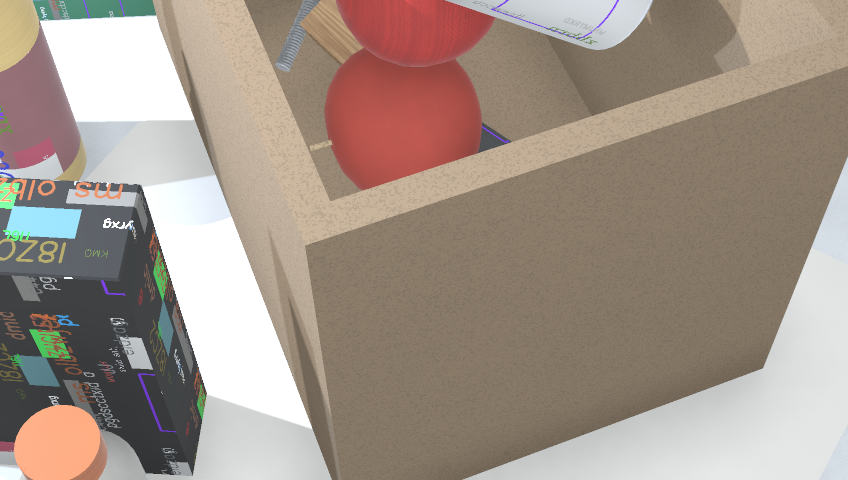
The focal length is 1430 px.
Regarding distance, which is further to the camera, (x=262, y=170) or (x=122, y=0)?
(x=122, y=0)

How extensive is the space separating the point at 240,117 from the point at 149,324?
3.60 inches

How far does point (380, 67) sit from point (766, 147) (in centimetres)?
19.1

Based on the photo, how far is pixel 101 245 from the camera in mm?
491

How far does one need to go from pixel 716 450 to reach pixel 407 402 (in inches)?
6.45

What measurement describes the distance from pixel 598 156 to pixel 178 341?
0.214 metres

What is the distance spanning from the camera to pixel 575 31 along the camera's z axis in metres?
0.549

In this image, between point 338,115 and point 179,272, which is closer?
point 338,115

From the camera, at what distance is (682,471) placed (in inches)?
24.47

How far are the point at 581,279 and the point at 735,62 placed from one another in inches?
4.28

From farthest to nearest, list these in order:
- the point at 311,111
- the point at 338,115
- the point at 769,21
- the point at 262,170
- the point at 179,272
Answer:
the point at 311,111 > the point at 179,272 > the point at 338,115 > the point at 769,21 > the point at 262,170

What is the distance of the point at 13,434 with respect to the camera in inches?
23.57

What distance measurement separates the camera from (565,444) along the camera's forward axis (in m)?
0.629

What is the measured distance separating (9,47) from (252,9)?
17.6 cm

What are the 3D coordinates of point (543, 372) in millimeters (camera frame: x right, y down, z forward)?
(47, 52, 563)

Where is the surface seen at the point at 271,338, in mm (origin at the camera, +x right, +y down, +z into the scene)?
(-70, 45, 660)

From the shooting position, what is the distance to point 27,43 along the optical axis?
2.044ft

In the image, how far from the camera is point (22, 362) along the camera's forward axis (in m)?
0.541

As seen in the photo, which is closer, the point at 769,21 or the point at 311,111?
the point at 769,21

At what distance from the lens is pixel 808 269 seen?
2.218ft

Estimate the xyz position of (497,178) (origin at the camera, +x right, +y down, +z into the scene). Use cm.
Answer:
(2.3, -1.9, 43.8)

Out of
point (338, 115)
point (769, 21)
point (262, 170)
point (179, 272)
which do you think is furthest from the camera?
point (179, 272)

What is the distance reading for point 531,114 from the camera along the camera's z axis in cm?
72.5
